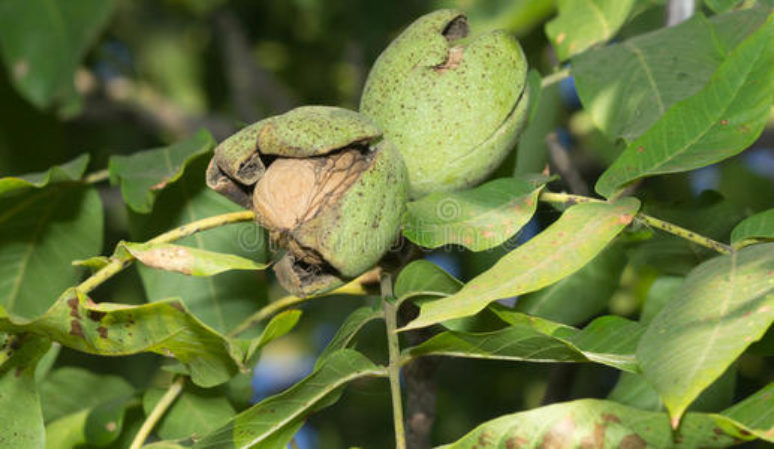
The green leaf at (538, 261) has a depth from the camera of 30cm.
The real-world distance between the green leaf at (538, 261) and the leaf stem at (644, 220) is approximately 4cm.
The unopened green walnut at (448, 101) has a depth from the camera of 35cm.
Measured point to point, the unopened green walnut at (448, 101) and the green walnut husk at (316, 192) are 5cm apart.
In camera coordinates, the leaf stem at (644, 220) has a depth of 32cm.
